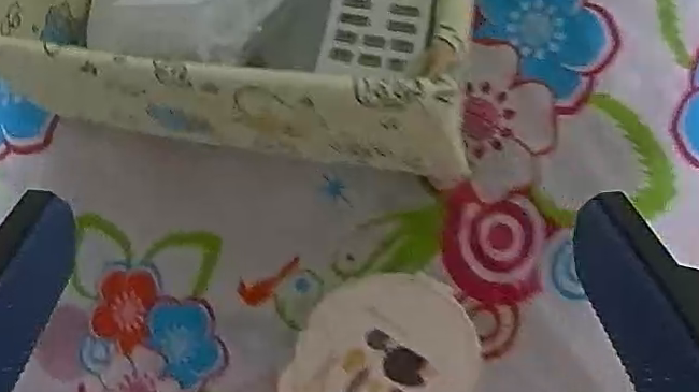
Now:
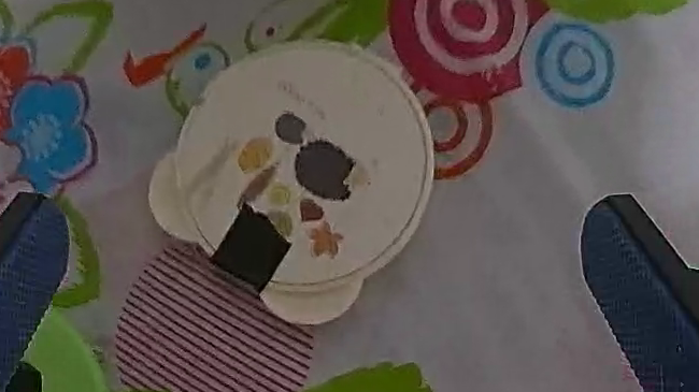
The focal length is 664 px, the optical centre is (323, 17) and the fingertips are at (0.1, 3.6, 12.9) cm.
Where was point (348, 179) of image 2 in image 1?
[422, 371]
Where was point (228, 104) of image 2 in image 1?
[330, 326]
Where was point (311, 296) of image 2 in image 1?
out of view
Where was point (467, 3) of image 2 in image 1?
[499, 227]
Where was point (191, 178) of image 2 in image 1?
[309, 378]
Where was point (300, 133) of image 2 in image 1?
[385, 342]
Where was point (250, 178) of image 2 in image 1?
[351, 376]
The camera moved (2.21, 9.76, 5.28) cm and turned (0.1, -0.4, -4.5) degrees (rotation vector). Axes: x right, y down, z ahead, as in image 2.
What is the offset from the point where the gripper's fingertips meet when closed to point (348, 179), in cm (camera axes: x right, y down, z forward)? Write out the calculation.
Same point in image 1: (422, 371)
Lens distortion: too large to triangulate
Depth by eye: about 17.7 cm
Right of the camera = (x - centre x) * depth / focal length = (348 - 323) * 17.7 / 664 = 0.7 cm
Down from the camera = (y - centre y) * depth / focal length = (179 - 17) * 17.7 / 664 = 4.3 cm
Offset = (right, down, depth) - fingertips = (0.7, 4.3, 17.7) - (0.1, 3.6, 12.9) = (0.6, 0.7, 4.8) cm
Between the fingers? no
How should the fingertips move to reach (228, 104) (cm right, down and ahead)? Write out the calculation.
Same point in image 1: (330, 326)
Lens distortion: too large to triangulate
Depth by eye: about 19.2 cm
Right of the camera = (x - centre x) * depth / focal length = (228 - 323) * 19.2 / 664 = -2.7 cm
Down from the camera = (y - centre y) * depth / focal length = (104 - 17) * 19.2 / 664 = 2.5 cm
Offset = (right, down, depth) - fingertips = (-2.7, 2.5, 19.2) - (0.1, 3.6, 12.9) = (-2.8, -1.1, 6.3) cm
Between the fingers? no
